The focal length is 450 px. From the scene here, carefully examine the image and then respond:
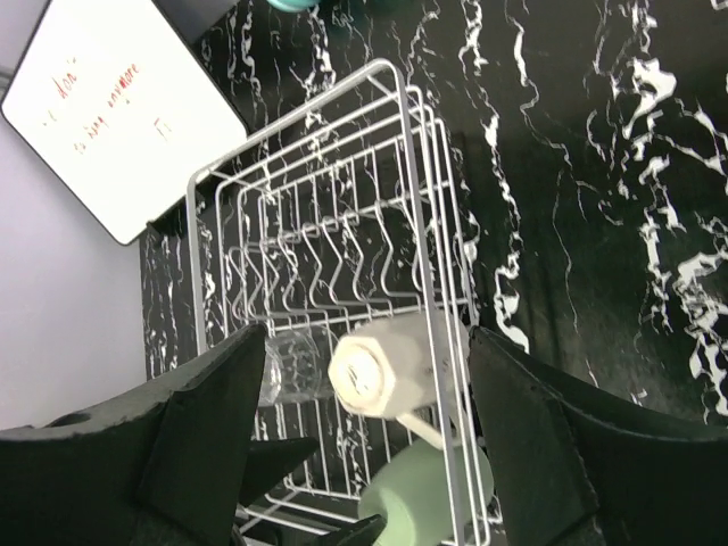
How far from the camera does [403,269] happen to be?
0.463 meters

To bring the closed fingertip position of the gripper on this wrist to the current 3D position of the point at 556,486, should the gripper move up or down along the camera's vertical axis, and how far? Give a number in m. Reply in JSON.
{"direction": "down", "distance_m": 0.018}

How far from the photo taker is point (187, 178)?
666 mm

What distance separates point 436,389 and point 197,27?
2.285ft

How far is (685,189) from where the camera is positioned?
31.1 centimetres

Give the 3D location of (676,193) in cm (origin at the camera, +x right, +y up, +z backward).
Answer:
(22.0, 6.0, -31.4)

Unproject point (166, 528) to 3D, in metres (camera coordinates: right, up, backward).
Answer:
(-0.036, -0.045, -0.079)

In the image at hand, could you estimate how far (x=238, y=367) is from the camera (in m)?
0.119

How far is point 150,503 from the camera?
0.073 meters

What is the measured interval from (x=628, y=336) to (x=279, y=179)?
442mm

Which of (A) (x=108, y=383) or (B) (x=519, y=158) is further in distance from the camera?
(A) (x=108, y=383)

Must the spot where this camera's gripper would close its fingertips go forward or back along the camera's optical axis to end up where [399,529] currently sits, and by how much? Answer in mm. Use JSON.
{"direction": "forward", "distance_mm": 161}

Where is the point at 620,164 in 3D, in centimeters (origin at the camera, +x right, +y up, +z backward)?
(19.2, 8.7, -33.7)

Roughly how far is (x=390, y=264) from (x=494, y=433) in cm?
35.9

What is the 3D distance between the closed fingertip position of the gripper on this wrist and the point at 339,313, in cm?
36.9

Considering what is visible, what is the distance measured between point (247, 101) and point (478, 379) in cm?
61.7

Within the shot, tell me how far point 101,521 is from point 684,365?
35.9 cm

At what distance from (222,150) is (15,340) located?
467mm

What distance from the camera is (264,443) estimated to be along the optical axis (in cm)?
35.3

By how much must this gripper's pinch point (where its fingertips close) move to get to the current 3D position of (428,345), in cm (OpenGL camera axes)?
(4.6, -3.1, -18.5)

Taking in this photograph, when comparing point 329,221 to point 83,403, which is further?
point 83,403

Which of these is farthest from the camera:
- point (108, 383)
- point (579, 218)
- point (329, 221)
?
point (108, 383)

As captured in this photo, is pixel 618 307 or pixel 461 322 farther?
pixel 461 322

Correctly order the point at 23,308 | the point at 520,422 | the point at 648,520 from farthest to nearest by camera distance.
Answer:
1. the point at 23,308
2. the point at 520,422
3. the point at 648,520

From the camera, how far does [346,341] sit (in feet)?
1.104

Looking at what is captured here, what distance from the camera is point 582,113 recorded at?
0.355 metres

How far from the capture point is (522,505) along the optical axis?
9.6cm
